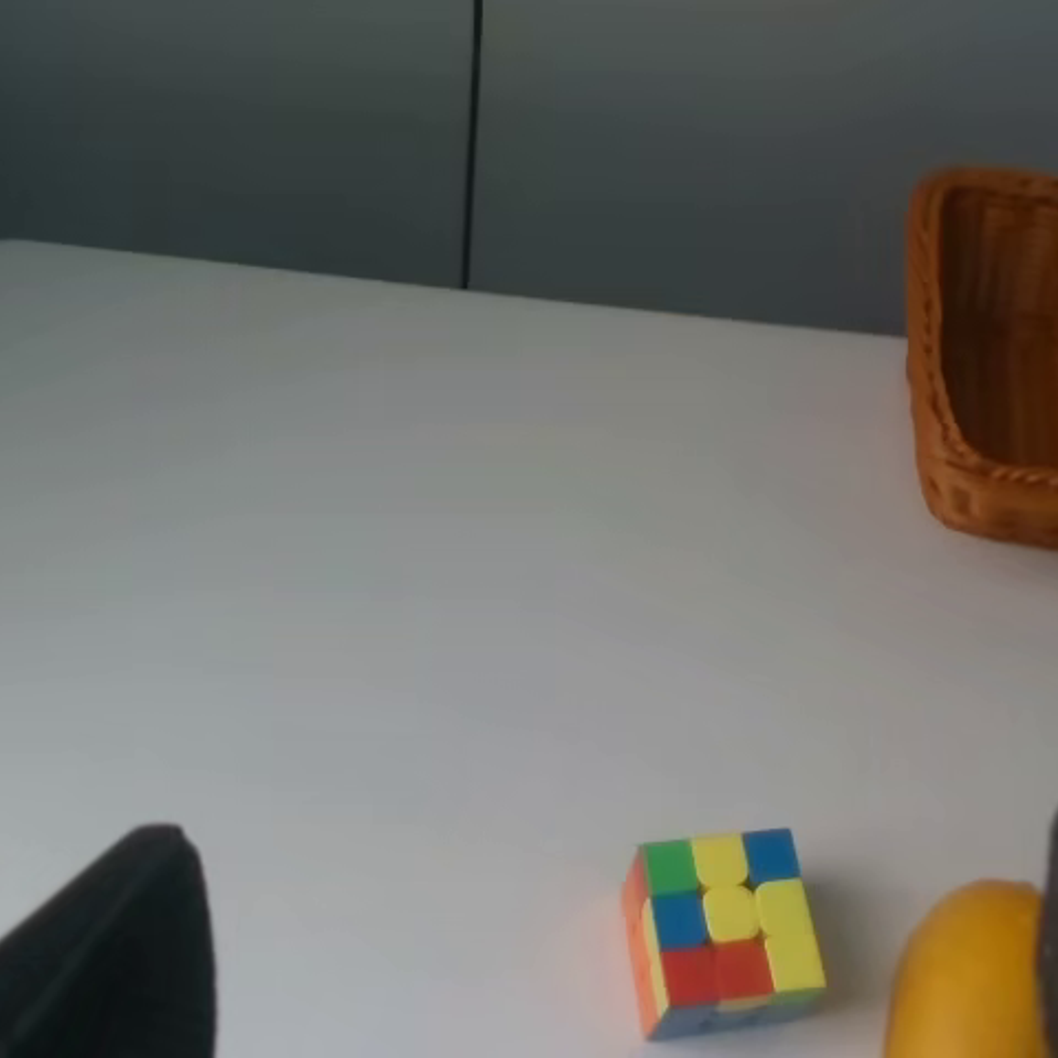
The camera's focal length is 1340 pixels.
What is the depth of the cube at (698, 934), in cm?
49.1
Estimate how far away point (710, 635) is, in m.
0.578
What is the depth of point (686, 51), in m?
0.697
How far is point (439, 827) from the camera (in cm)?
51.7
